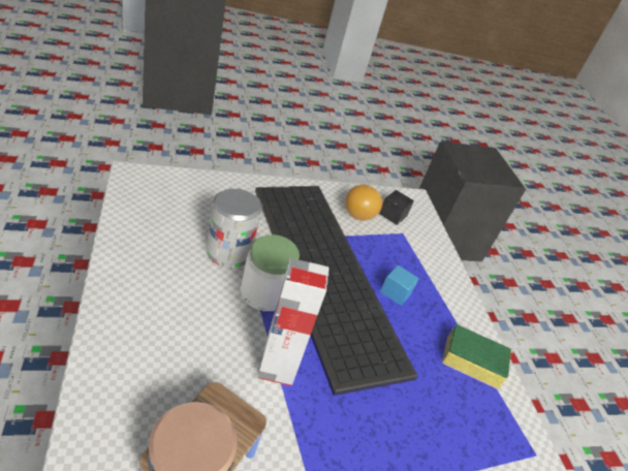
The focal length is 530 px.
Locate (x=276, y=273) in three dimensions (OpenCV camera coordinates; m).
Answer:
(-0.052, 0.052, 0.735)

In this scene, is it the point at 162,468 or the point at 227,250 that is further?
the point at 227,250

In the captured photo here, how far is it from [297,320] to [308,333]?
2.4 centimetres

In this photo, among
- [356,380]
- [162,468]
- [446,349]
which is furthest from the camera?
[446,349]

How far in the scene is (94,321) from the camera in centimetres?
71.3

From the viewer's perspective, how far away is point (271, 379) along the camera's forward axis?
0.703 metres

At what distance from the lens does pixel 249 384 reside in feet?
2.289

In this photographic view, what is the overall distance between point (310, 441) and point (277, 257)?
242 millimetres

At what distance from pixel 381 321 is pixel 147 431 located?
362 mm

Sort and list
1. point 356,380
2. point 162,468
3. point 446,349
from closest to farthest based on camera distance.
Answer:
1. point 162,468
2. point 356,380
3. point 446,349

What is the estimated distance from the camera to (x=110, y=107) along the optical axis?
2531 mm

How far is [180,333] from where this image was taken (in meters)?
0.731

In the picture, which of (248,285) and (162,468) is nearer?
(162,468)

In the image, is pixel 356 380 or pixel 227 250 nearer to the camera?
pixel 356 380

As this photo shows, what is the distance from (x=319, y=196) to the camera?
1003mm

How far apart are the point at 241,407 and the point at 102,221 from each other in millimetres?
423

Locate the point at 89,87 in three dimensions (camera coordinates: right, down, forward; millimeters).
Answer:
(-1136, -749, 2626)

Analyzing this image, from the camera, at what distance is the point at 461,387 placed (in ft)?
2.530

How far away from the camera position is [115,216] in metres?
0.867

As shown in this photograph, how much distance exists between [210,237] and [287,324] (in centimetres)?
25.0

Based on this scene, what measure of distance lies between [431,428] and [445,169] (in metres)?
1.541

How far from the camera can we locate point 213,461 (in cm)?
51.2

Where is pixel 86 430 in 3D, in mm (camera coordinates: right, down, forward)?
(-259, 221, 608)
